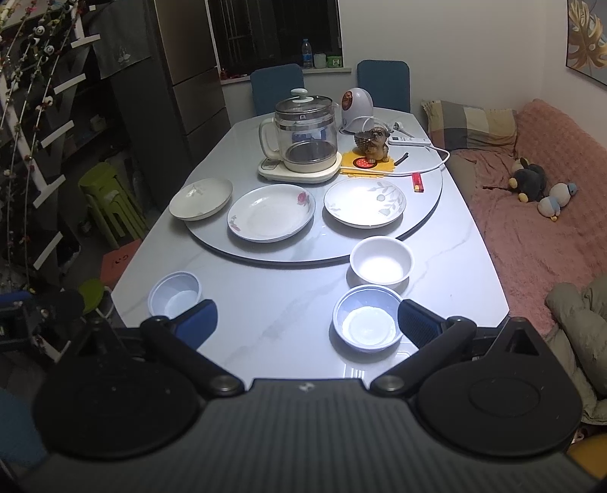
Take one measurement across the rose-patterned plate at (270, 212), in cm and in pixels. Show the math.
Physical size ≈ 20.1 cm
Opposite edges: (228, 224), (314, 203)
Size in pixels = √((314 − 228)² + (224 − 203)²) = 89 px
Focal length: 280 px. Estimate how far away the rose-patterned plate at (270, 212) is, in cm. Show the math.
Distance from the camera = focal length × physical size / size in pixels = 280 × 20.1 / 89 = 63.2 cm
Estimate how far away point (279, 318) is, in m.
0.48
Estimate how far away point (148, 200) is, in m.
2.14
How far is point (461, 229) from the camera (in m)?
0.60
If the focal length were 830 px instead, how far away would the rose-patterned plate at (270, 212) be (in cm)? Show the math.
Distance from the camera = focal length × physical size / size in pixels = 830 × 20.1 / 89 = 187.4 cm
